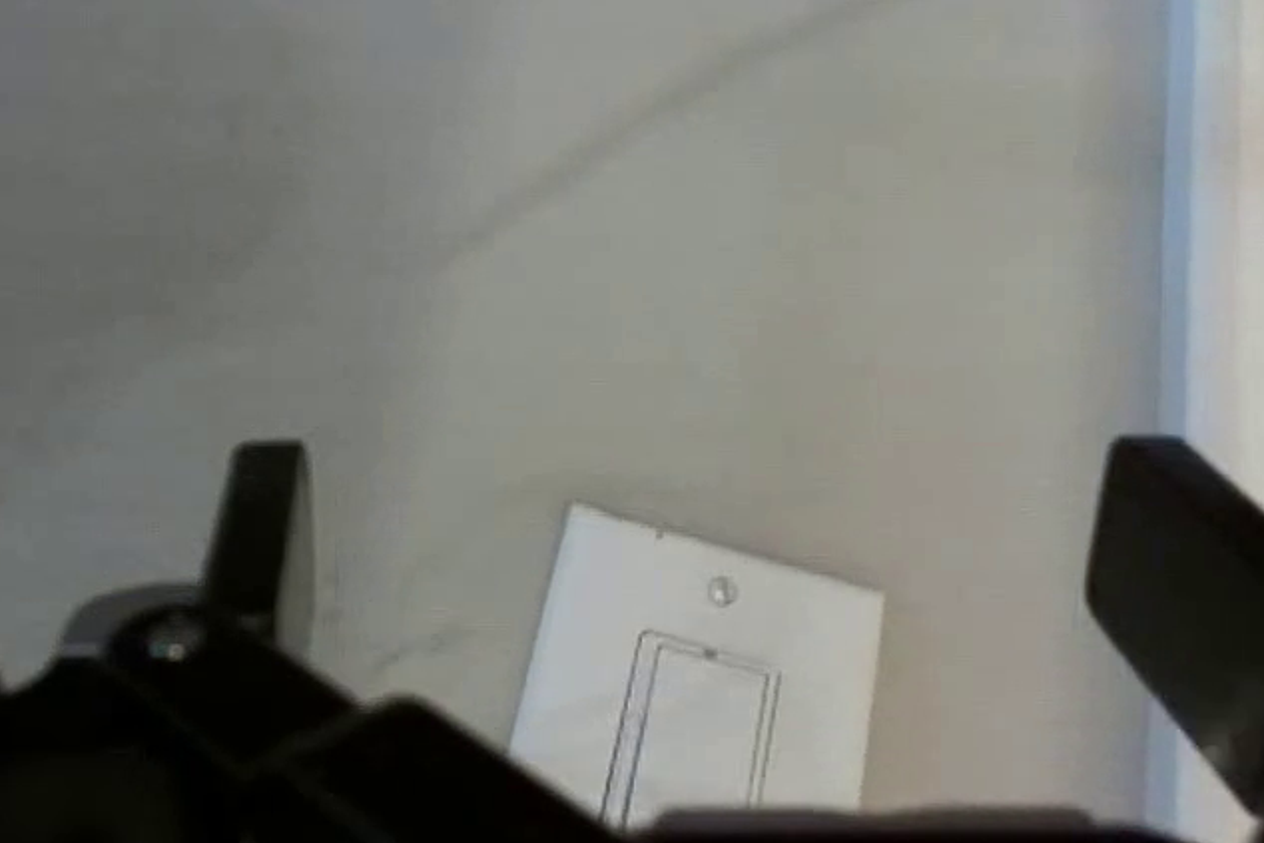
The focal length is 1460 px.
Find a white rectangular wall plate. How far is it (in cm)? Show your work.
Location: (700, 668)
Edge pixels: (534, 648), (865, 735)
Span in pixels = √((865 − 534)² + (735 − 648)²) = 342 px
Physical span ≈ 7.9 cm
Distance = focal length × physical span / span in pixels = 1460 × 7.9 / 342 = 33.7 cm
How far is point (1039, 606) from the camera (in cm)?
36.1
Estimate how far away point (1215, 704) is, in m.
0.138
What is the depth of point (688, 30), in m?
0.429
